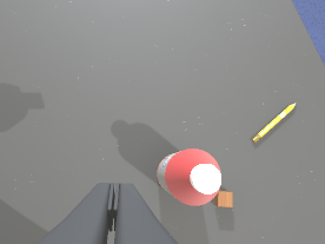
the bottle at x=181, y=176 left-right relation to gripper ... right
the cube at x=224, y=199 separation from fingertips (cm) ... 38
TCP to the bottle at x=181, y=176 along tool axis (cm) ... 15
